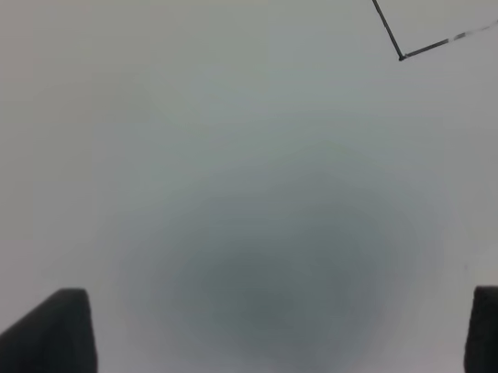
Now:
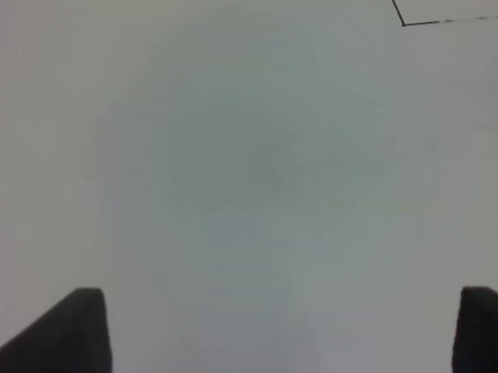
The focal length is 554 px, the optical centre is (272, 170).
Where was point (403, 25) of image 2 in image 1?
[400, 57]
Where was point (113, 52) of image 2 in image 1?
[35, 198]
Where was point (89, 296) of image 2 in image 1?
on the gripper
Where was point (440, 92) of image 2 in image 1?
[458, 170]
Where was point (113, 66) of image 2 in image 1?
[41, 222]
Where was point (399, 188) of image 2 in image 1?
[426, 343]
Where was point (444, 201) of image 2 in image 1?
hidden
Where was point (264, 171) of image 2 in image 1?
[260, 352]
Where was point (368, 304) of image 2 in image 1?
out of view
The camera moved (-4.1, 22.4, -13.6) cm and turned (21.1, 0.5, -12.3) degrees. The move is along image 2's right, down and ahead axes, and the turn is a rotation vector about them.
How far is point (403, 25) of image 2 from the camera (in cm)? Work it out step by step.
Match in image 1: (400, 57)
Lens distortion: small
Without the rotation = (400, 57) rotated by (-21.1, -0.5, 12.3) degrees = (394, 291)
Parallax in y = 291 - 25 = 266 px
Pixels from centre = 291 - 170 = 121 px
Depth = (focal length · move down - pixels from centre · move ahead) / parallax = (554 · 22.4 - 121 · (-13.6)) / 266 = (12409.6 - (-1645.6)) / 266 = 14055.2 / 266 = 52.8 cm
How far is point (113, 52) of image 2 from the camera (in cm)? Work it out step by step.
Match in image 1: (35, 198)
Lens distortion: small
Without the rotation = (35, 198) rotated by (-21.1, -0.5, 12.3) degrees = (-12, 357)
Parallax in y = 357 - 52 = 305 px
Pixels from centre = 357 - 170 = 187 px
Depth = (focal length · move down - pixels from centre · move ahead) / parallax = (554 · 22.4 - 187 · (-13.6)) / 305 = (12409.6 - (-2543.2)) / 305 = 14952.8 / 305 = 49.0 cm
